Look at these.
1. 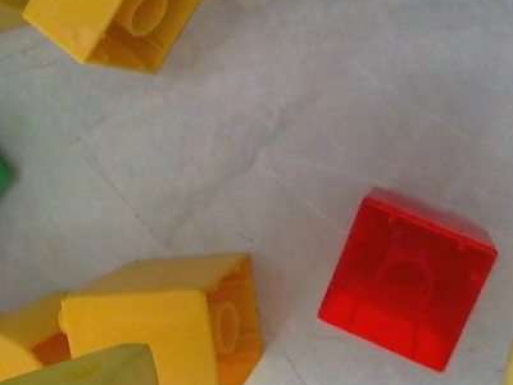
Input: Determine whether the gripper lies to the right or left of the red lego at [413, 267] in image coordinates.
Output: Left.
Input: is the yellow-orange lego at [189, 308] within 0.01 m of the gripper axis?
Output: No.
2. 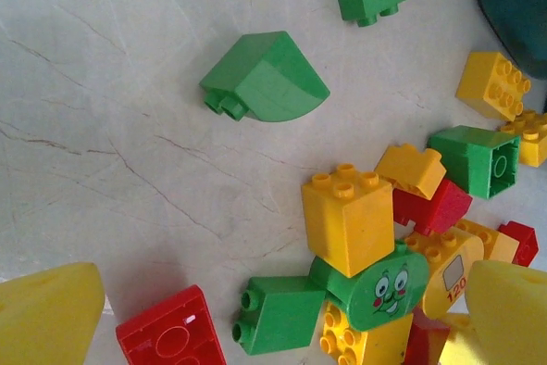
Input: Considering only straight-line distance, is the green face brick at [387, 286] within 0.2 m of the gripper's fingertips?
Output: Yes.
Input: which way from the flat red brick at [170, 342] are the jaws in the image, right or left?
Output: Right.
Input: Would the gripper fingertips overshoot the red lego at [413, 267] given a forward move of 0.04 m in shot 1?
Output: Yes.
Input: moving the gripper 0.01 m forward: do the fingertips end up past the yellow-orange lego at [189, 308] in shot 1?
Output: No.
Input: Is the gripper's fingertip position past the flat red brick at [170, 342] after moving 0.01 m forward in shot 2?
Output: No.
